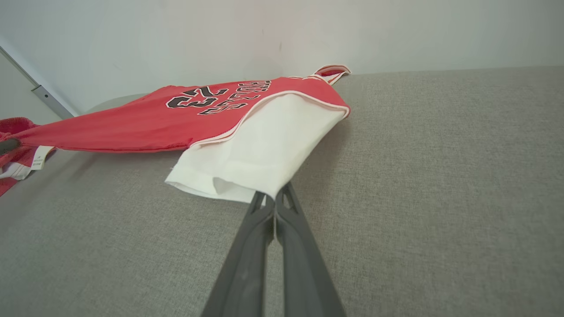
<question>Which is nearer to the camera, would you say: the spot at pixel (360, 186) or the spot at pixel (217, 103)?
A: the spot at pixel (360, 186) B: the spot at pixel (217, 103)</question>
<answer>A: the spot at pixel (360, 186)</answer>
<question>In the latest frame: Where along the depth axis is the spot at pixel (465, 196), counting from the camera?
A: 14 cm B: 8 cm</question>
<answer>A: 14 cm</answer>
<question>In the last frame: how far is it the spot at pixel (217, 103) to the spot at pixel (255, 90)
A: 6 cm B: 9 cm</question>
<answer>A: 6 cm</answer>
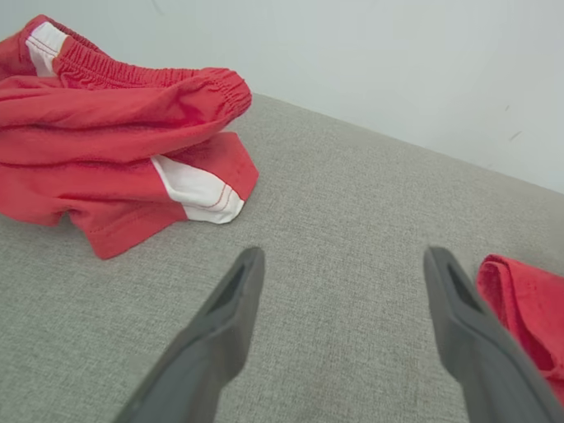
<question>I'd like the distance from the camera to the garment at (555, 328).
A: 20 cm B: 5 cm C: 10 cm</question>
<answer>A: 20 cm</answer>
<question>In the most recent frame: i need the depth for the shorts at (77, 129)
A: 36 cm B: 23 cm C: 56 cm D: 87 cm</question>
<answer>B: 23 cm</answer>
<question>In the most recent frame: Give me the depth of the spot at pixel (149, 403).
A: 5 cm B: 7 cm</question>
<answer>B: 7 cm</answer>
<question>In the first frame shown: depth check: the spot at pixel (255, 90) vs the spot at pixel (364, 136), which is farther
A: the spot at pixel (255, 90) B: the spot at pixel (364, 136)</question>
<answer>A: the spot at pixel (255, 90)</answer>
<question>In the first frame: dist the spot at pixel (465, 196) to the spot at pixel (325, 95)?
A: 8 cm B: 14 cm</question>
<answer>B: 14 cm</answer>
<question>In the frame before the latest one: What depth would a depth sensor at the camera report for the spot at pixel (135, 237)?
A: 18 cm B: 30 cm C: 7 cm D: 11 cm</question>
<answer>A: 18 cm</answer>
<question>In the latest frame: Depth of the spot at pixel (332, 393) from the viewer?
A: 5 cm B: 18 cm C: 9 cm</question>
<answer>B: 18 cm</answer>
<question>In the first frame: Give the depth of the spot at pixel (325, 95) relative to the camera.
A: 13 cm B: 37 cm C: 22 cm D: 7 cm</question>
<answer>C: 22 cm</answer>
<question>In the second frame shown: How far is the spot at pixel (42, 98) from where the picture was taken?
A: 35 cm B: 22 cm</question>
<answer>B: 22 cm</answer>
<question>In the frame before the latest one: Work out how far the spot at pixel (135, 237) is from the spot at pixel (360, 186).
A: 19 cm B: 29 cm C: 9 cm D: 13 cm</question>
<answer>A: 19 cm</answer>
